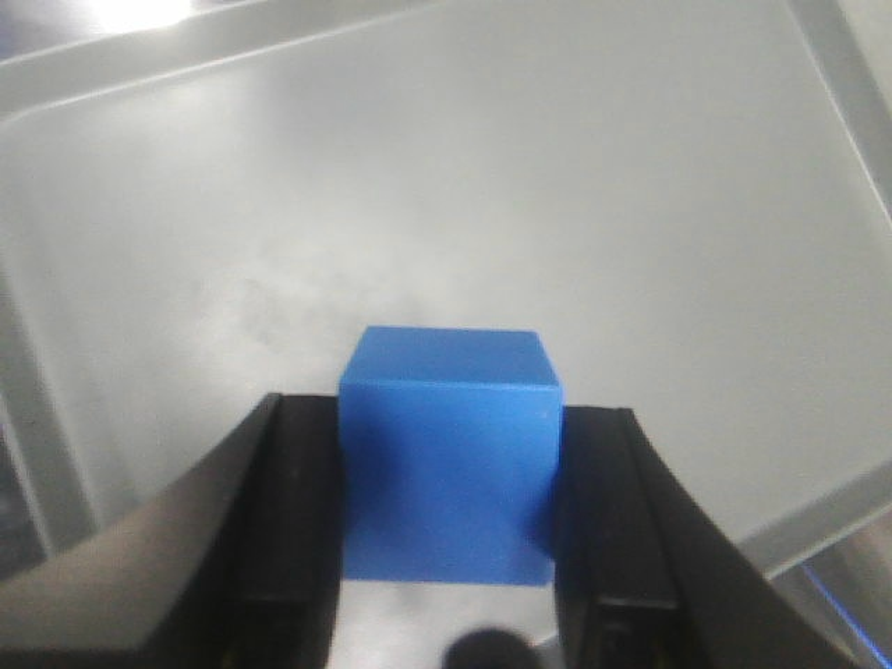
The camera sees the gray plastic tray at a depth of 23.6 centimeters.
